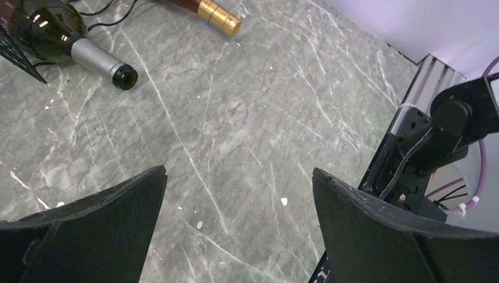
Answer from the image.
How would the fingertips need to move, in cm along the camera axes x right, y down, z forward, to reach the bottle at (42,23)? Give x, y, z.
-21.4, -14.5, 11.9

